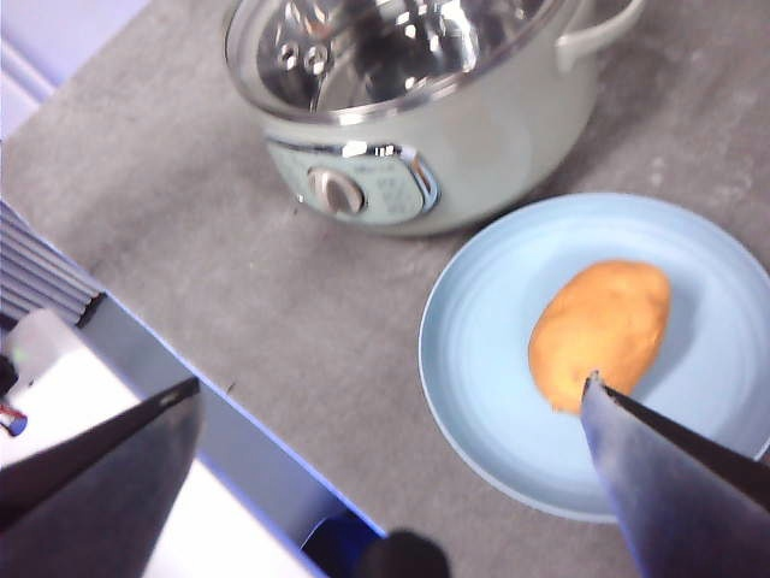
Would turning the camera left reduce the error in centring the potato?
no
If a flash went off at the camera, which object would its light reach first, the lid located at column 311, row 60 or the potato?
the potato
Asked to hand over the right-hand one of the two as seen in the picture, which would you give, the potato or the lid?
the potato
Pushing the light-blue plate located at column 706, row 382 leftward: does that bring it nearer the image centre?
yes
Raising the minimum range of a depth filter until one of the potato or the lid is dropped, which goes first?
the potato
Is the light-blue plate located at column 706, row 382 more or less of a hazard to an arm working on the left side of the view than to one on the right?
less
